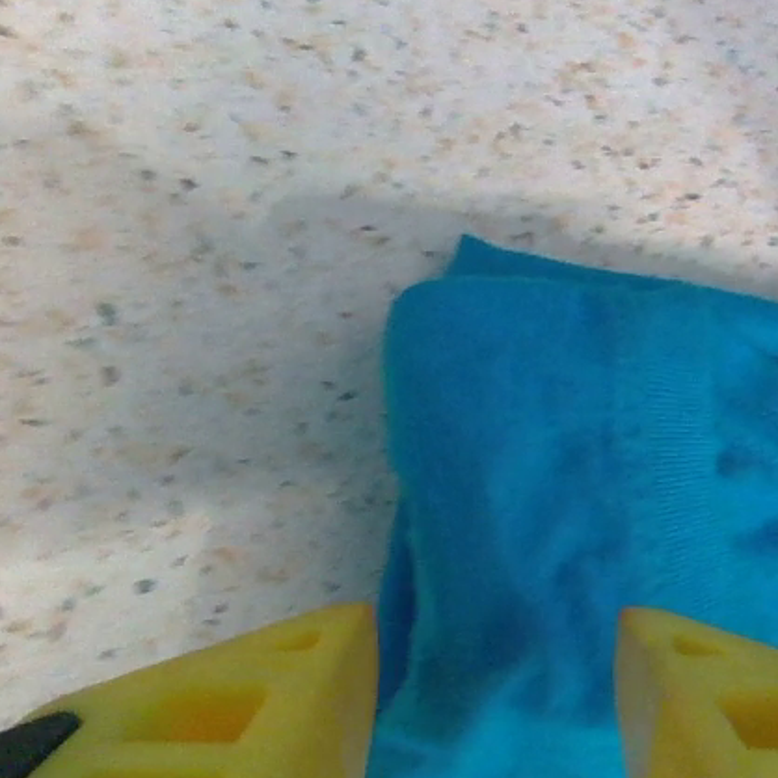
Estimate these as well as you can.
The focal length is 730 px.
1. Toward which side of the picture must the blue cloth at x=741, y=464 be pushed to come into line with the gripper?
left
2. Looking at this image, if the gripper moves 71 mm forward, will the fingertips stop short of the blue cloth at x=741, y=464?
nope
